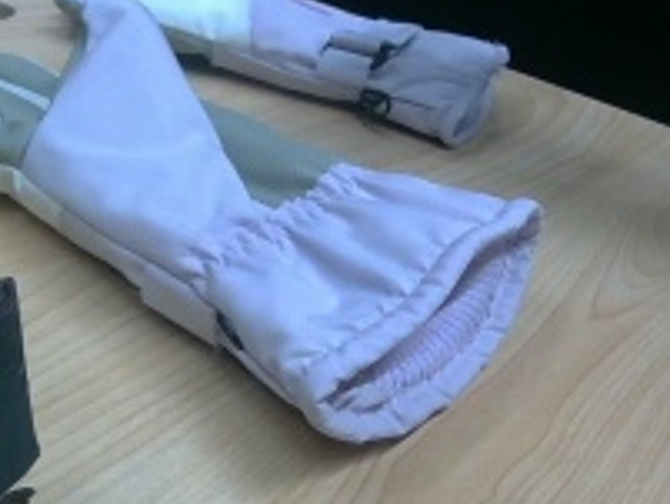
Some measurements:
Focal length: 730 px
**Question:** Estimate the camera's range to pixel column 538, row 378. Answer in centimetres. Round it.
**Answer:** It's 21 centimetres away.

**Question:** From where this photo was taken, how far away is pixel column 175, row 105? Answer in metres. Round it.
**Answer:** I'd say 0.23 metres.

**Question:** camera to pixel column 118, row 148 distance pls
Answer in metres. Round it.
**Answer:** Close to 0.22 metres.

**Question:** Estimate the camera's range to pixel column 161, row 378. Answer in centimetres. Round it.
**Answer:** 19 centimetres.

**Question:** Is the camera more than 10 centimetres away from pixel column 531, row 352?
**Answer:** Yes.

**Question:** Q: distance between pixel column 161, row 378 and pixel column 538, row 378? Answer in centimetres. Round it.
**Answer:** About 11 centimetres apart.

